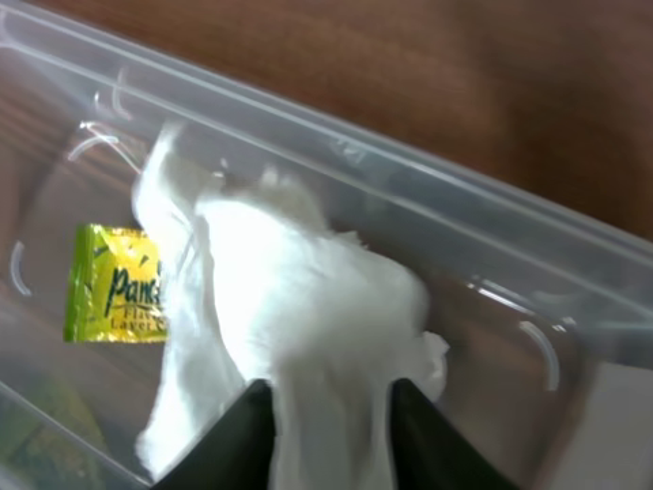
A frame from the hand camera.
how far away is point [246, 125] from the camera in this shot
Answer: It's roughly 0.148 metres from the lens.
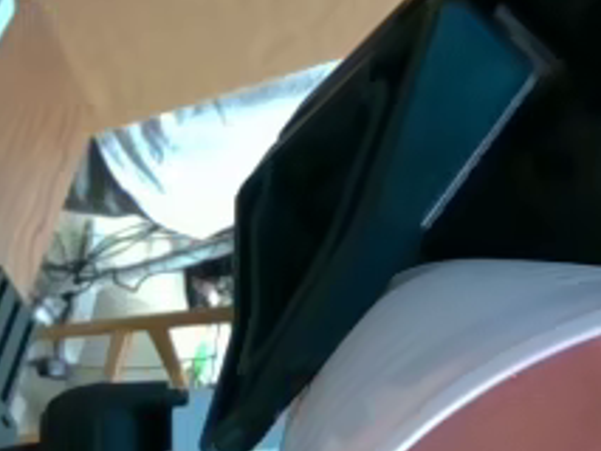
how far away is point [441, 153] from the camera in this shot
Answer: It's roughly 0.151 metres from the lens.
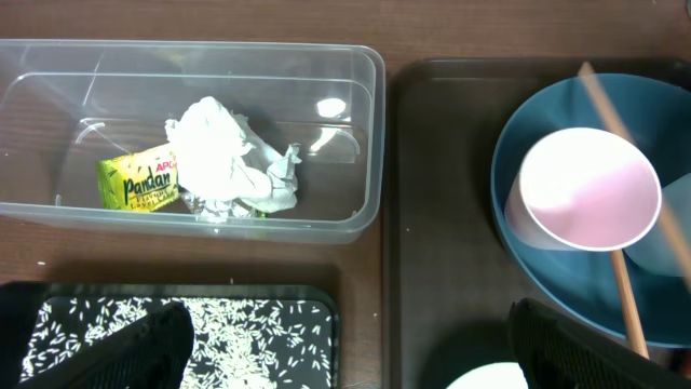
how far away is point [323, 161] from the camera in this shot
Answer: It's roughly 0.320 metres from the lens.
